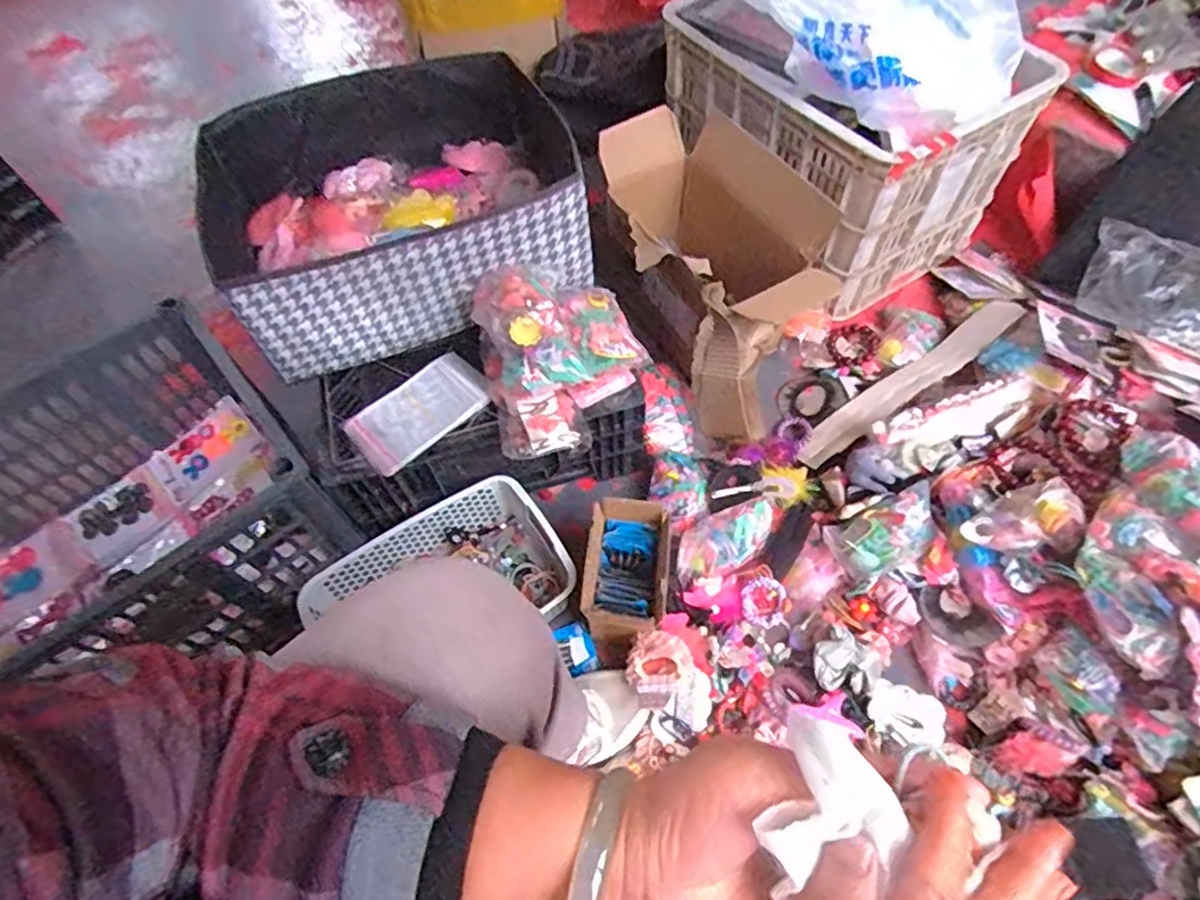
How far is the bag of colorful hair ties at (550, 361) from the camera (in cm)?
74.2
